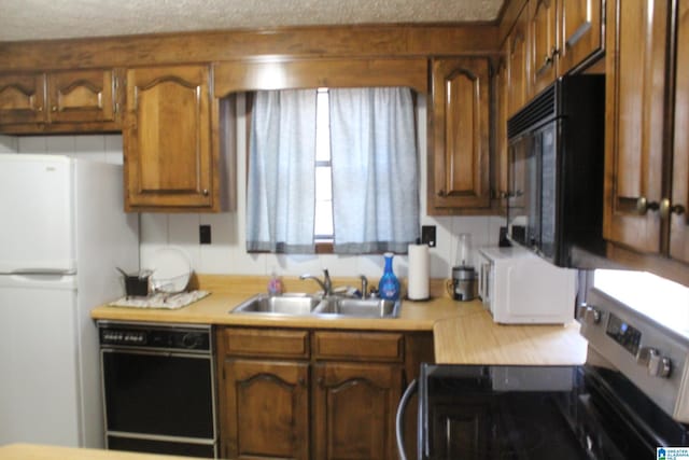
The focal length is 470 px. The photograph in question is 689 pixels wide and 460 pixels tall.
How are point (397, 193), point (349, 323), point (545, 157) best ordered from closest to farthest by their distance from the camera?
point (545, 157)
point (349, 323)
point (397, 193)

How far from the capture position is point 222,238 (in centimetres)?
285

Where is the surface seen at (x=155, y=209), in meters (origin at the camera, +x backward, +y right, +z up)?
(-2.57, -1.03, 0.11)

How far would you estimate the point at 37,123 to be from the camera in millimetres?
2639

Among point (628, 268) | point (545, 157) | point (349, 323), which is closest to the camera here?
point (628, 268)

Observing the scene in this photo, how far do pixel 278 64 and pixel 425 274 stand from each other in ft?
4.39

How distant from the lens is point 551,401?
129cm

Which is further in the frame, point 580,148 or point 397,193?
point 397,193

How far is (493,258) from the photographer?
2.12 meters

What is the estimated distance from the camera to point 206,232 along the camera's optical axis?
2.84 meters

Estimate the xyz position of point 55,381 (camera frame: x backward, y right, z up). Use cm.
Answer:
(-237, -145, -76)

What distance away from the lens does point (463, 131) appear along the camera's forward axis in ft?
7.68

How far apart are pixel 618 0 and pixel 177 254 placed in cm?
251

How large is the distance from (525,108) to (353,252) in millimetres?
1507

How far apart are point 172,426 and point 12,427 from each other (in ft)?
2.80

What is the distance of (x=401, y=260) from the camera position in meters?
2.70

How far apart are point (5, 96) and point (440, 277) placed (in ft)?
8.70

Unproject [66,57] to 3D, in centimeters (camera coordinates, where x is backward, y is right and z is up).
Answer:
(-258, -152, 94)

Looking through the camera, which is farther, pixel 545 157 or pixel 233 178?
pixel 233 178

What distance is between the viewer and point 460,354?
1.71m

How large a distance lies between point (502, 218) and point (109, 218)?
216 cm

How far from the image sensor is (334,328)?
2203mm
